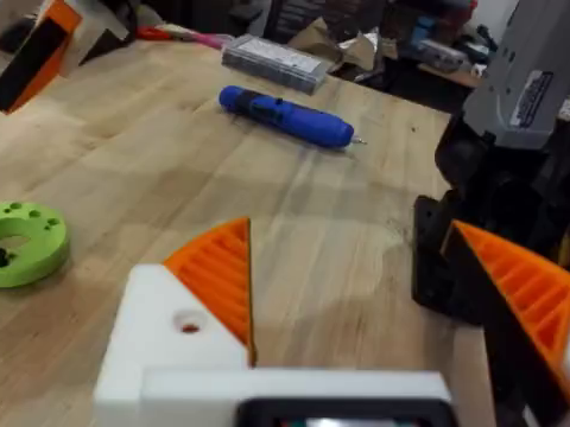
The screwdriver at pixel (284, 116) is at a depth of 627 millimeters.
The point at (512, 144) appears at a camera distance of 385 millimeters.
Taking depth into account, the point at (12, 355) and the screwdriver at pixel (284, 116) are 461 millimeters apart.
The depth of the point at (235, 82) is 763 millimeters.
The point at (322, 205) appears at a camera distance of 520 millimeters.
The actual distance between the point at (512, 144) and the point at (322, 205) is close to 206 millimeters.
